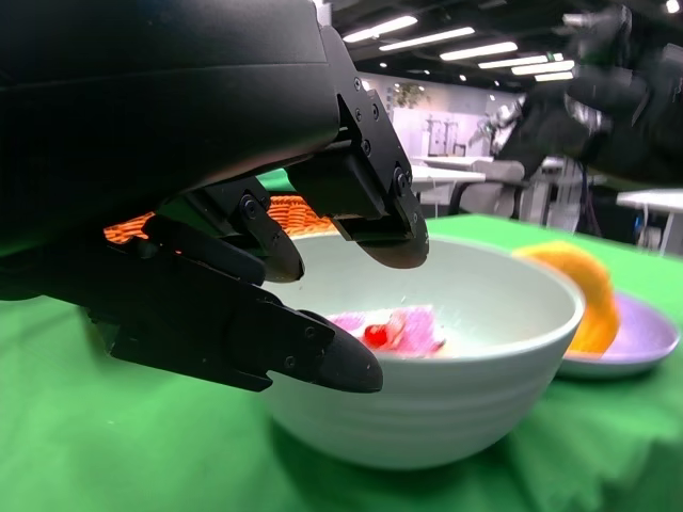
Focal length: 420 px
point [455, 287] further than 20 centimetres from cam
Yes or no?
yes
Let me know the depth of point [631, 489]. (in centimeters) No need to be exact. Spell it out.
twenty-one centimetres
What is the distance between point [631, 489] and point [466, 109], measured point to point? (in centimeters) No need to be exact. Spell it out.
five hundred forty-one centimetres
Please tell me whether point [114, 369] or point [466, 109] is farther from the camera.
point [466, 109]
